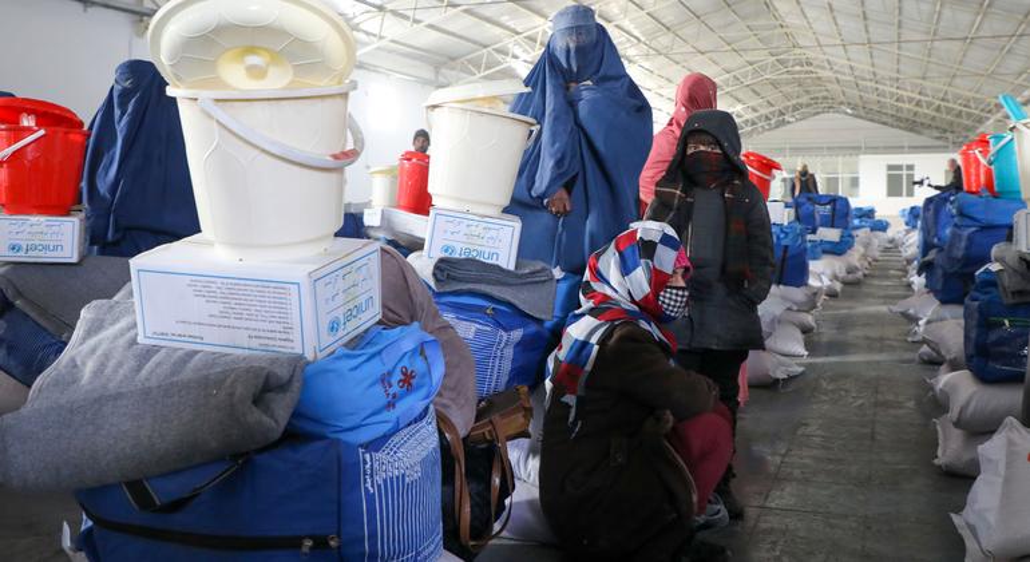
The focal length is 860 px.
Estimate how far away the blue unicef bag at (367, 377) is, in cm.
126.6
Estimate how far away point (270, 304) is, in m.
1.334
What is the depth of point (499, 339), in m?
2.223
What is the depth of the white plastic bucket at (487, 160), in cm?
220.7
